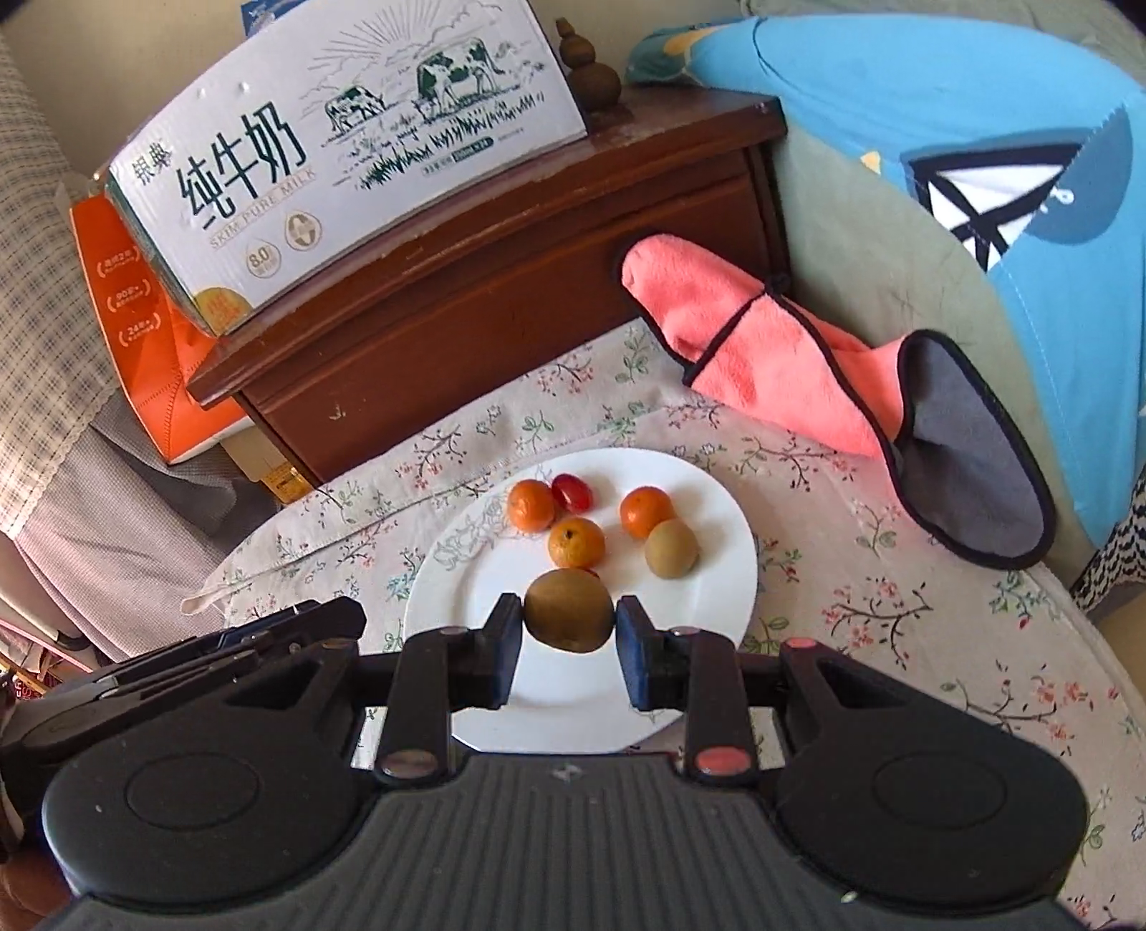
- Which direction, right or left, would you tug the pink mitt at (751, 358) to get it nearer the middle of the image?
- Left.
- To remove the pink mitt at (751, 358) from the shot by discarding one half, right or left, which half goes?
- Right.
